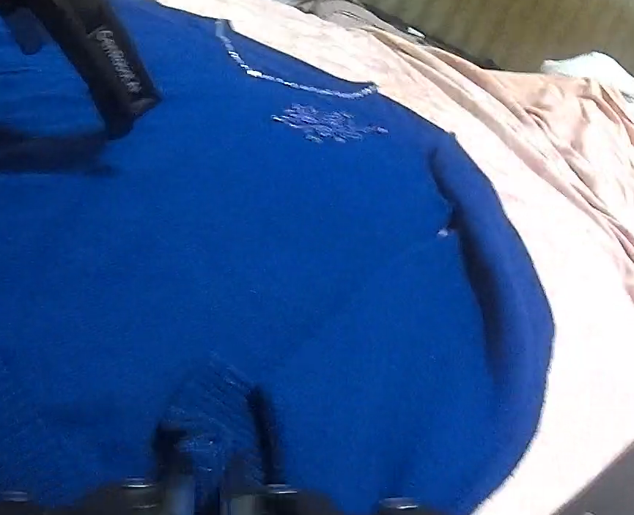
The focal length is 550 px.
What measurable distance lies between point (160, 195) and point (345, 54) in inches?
20.26

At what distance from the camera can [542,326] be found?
29.1cm

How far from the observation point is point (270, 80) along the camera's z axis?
18.67 inches

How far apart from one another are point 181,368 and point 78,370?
3.5cm

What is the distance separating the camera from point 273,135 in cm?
36.9

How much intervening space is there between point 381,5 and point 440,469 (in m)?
1.650

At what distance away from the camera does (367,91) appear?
0.539 m

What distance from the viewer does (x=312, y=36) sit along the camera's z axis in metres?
0.721

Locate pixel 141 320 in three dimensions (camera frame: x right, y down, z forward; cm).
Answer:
(-6.4, 2.2, 19.1)

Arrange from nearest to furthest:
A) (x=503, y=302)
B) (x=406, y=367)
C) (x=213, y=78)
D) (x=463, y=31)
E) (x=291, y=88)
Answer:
1. (x=406, y=367)
2. (x=503, y=302)
3. (x=213, y=78)
4. (x=291, y=88)
5. (x=463, y=31)

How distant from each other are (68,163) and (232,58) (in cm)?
28.3

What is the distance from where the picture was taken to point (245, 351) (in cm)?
19.9

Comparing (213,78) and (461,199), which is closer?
(461,199)

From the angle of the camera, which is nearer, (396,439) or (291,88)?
(396,439)

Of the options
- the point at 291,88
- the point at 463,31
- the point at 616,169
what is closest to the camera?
the point at 291,88

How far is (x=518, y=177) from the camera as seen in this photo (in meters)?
0.538

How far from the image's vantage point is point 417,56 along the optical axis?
83.1 cm

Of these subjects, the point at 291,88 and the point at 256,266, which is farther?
the point at 291,88

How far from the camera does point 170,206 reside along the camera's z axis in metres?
0.255

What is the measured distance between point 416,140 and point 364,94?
82 millimetres

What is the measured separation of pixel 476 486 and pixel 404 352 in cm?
6.6

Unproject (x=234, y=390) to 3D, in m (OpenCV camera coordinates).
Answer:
(-0.028, 0.046, 0.182)

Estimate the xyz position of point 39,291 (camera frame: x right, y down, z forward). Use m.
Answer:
(-0.101, 0.011, 0.182)
